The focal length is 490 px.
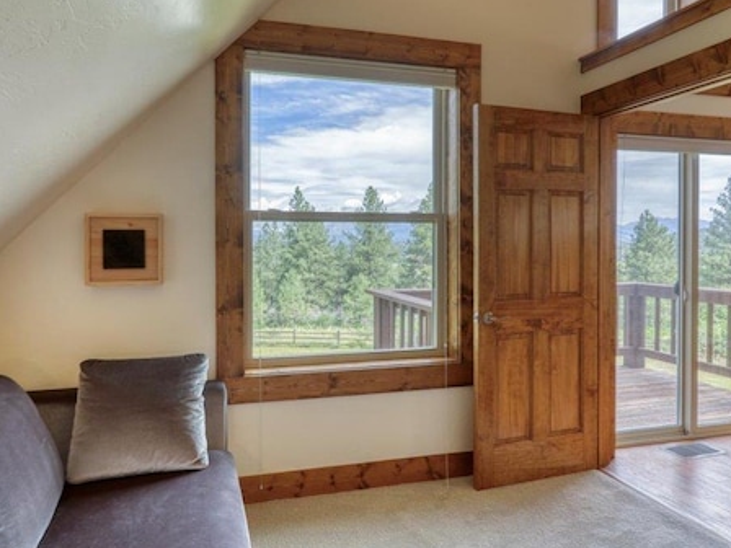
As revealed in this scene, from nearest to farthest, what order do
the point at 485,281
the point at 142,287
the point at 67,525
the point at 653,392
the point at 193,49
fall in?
the point at 67,525, the point at 193,49, the point at 142,287, the point at 485,281, the point at 653,392

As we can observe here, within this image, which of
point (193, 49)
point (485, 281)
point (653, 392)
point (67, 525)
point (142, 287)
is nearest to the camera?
point (67, 525)

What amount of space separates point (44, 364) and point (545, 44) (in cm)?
323

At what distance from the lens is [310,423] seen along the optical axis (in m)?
2.59

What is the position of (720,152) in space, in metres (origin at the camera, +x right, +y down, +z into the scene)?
(2.42, -0.84, 3.54)

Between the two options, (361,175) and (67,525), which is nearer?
(67,525)

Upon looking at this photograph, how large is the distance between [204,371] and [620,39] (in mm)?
2796

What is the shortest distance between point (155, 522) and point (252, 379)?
0.99 meters

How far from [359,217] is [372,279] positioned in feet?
1.17

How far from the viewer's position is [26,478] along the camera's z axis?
143cm

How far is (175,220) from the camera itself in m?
2.32

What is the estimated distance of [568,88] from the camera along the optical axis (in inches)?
120

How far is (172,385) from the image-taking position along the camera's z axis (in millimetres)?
1942

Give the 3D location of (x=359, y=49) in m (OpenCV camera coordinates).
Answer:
(-0.04, -1.20, 2.56)

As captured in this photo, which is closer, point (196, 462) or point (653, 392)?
point (196, 462)

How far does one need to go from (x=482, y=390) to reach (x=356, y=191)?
50.2 inches

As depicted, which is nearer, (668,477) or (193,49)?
(193,49)

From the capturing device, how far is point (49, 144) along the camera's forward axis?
1.45m

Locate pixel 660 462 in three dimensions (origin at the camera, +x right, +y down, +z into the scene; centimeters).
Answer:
(176, 113, 318)

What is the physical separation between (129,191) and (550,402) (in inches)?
99.2

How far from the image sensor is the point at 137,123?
2.19 m

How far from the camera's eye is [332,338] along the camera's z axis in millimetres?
2705

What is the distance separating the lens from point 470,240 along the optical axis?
2.84m
